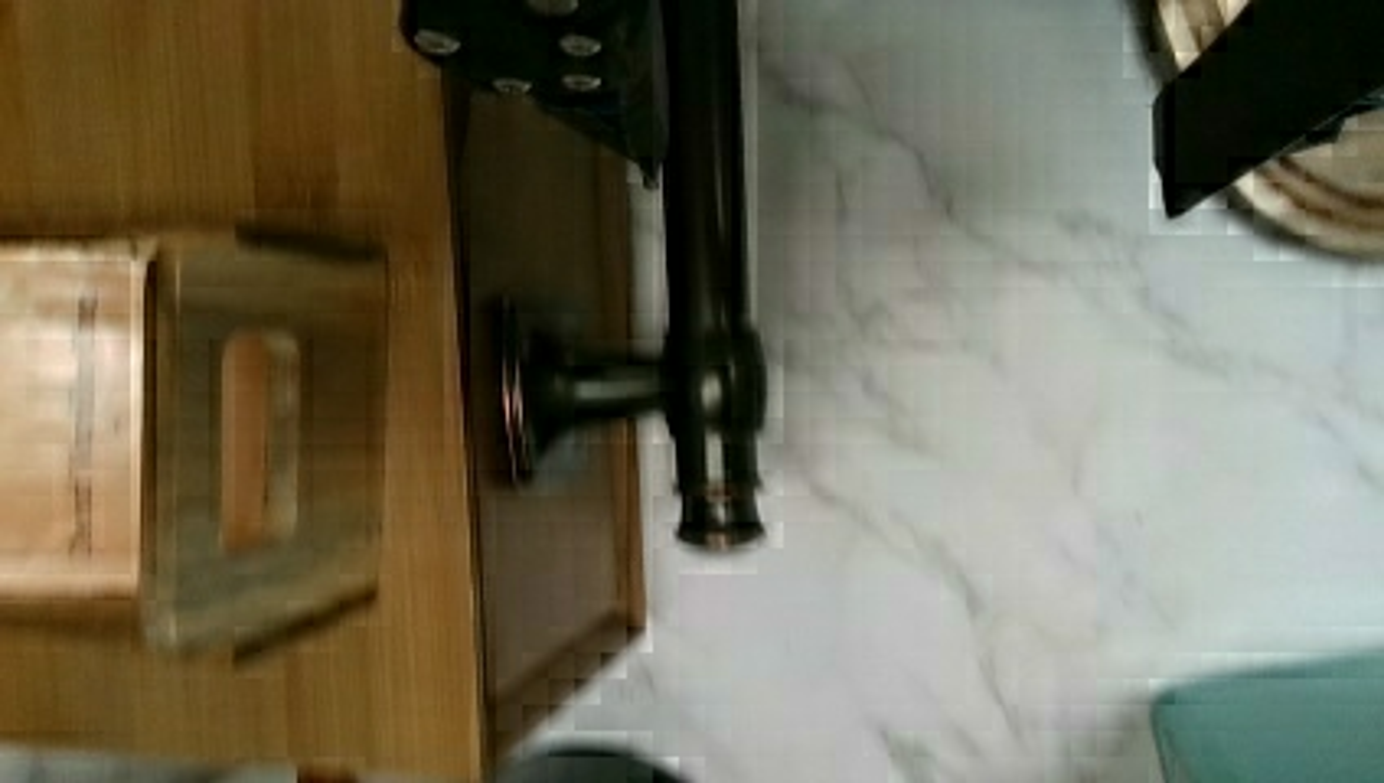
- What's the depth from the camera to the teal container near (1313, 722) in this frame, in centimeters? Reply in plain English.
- Approximately 28 cm.
